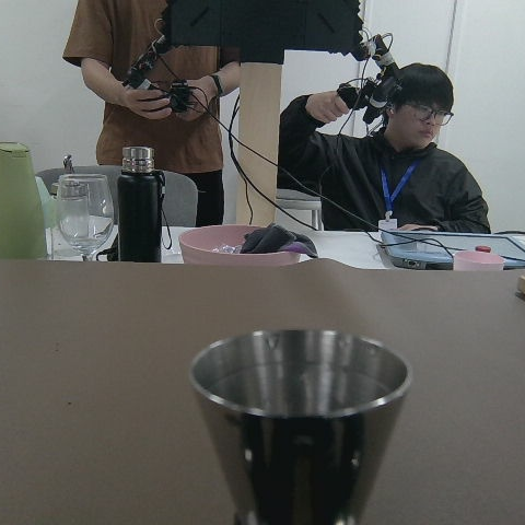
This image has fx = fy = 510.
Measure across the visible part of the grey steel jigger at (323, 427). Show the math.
Actual size ≈ 5.9 cm
Edges: (208, 427), (392, 427)
Size in pixels = 392 - 208 = 184 px
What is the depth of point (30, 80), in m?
2.33
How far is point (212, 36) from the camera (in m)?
1.11
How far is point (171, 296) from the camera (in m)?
0.51
